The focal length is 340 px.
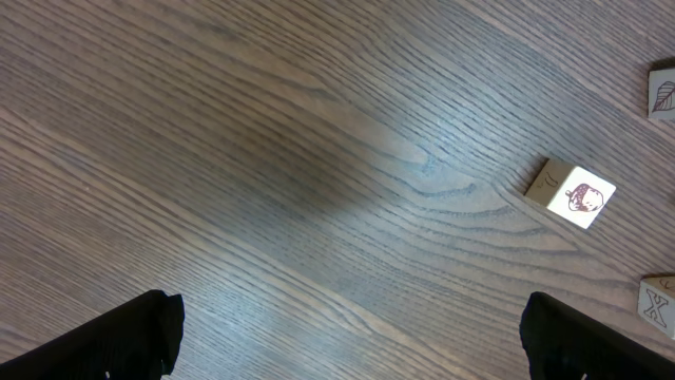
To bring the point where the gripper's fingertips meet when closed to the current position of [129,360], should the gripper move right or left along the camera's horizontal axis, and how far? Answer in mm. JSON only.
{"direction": "left", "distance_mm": 48}

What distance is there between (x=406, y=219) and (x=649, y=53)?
186 millimetres

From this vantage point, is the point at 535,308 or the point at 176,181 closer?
the point at 535,308

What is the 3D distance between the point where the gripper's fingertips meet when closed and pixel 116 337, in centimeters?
5.2

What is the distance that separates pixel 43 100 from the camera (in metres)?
0.227

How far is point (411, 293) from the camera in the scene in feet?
0.842

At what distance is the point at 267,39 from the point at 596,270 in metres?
0.284

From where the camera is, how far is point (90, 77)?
0.223 meters

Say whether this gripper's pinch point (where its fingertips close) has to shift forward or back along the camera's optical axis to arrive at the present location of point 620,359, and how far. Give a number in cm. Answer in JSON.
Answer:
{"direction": "back", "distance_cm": 3.3}

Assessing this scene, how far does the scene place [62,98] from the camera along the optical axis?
22.6 cm

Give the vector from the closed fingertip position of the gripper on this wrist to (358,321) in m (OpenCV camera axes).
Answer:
(0.015, 0.067, 0.167)

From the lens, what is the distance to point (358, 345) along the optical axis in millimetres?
268

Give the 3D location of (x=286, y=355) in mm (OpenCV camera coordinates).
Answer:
(-42, 131, 271)

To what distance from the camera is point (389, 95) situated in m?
0.223

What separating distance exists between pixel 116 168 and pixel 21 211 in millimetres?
81

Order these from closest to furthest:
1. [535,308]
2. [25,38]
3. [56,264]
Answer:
[535,308] → [25,38] → [56,264]

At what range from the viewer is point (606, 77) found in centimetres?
21.9

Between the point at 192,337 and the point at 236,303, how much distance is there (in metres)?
0.048

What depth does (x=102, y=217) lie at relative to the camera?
0.245 meters

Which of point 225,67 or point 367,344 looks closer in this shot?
point 225,67

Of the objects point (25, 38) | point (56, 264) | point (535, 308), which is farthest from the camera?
point (56, 264)

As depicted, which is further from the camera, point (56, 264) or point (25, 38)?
point (56, 264)

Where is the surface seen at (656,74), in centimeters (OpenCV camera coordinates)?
(19.8, -7.2, 21.1)

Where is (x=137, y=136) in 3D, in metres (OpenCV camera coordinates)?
(-0.137, -0.037, 0.231)

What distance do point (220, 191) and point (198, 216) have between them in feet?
0.084

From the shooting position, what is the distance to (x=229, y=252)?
25.0 cm

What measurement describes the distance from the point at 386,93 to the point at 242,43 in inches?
3.84
